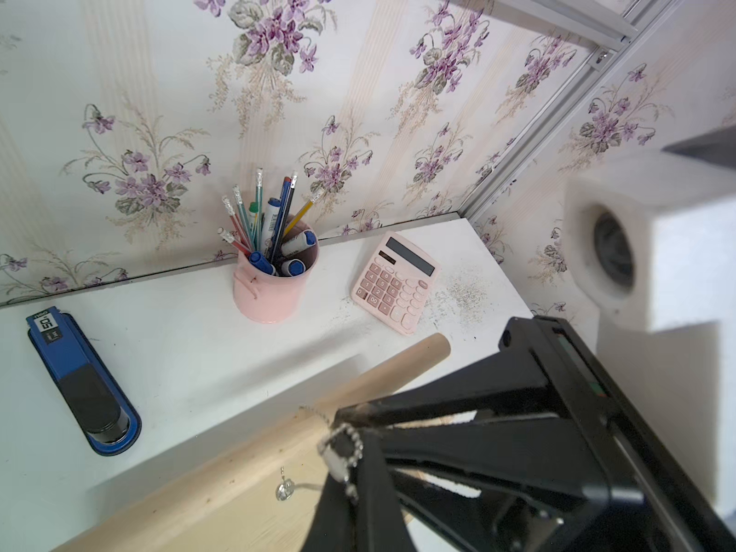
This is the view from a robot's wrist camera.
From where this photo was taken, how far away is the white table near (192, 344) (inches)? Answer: 14.8 in
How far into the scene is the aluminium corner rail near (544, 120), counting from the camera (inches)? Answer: 24.0 in
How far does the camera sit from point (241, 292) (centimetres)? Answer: 38.5 cm
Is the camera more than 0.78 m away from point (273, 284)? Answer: no
